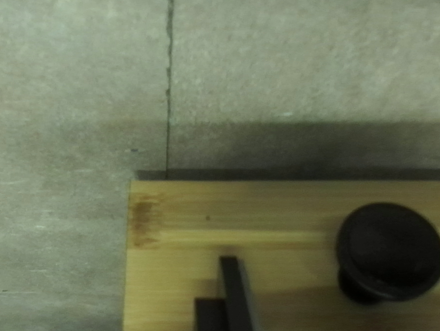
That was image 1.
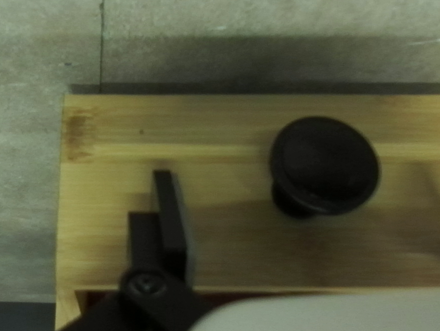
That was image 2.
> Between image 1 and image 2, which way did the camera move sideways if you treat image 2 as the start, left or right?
Left
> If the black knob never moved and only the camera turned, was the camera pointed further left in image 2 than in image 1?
No
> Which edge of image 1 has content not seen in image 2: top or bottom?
Top
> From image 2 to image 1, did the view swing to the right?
No
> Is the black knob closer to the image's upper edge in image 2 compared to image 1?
Yes
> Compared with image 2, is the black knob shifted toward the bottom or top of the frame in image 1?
Bottom
